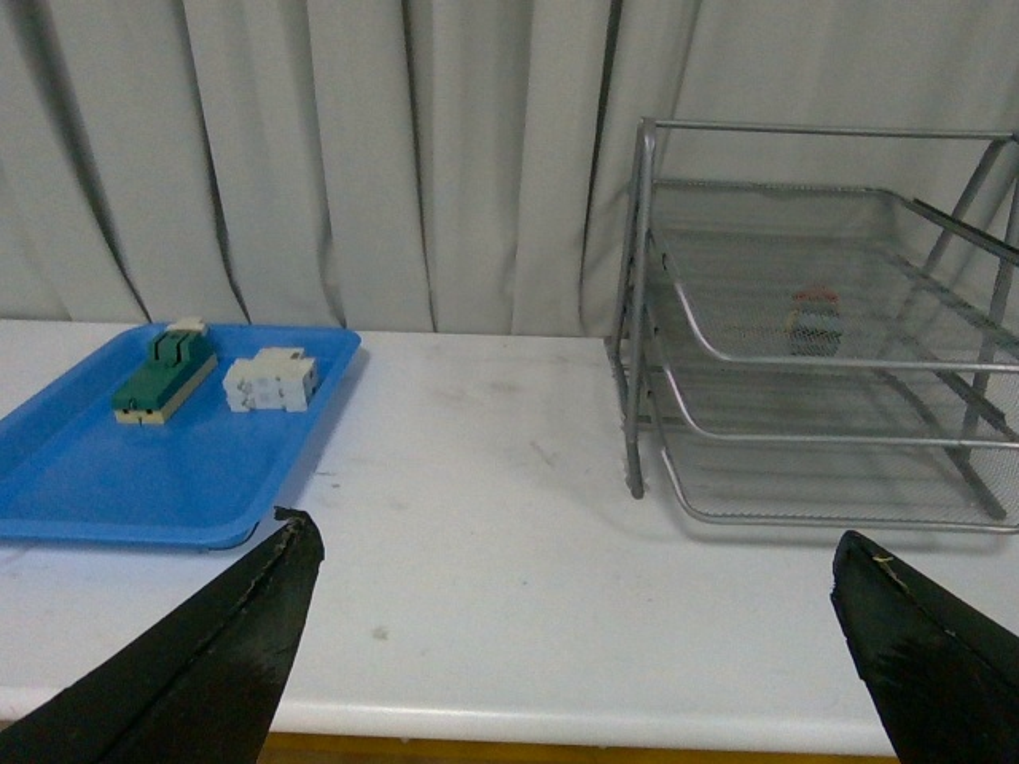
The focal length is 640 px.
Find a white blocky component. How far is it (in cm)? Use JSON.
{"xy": [277, 378], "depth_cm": 58.4}
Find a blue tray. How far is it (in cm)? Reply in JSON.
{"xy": [150, 468], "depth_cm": 52.5}
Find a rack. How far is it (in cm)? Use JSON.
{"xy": [730, 343], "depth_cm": 38.6}
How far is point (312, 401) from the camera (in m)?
0.578
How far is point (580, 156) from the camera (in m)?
0.613
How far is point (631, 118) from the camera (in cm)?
59.3
